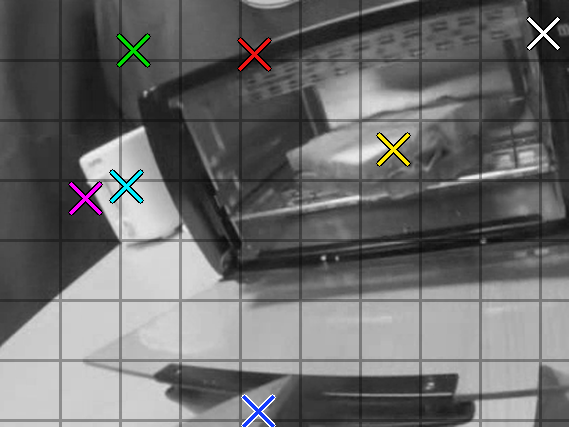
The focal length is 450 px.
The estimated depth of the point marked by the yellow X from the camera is 28.8 centimetres.
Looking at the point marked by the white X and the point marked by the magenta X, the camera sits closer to the point marked by the white X.
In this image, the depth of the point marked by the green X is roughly 95.1 centimetres.
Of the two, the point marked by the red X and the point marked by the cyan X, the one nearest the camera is the point marked by the red X.
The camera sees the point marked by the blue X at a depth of 12.9 centimetres.
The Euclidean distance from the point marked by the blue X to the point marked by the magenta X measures 94.8 centimetres.
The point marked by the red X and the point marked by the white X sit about 17.4 centimetres from each other.
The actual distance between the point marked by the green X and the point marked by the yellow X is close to 87.8 centimetres.
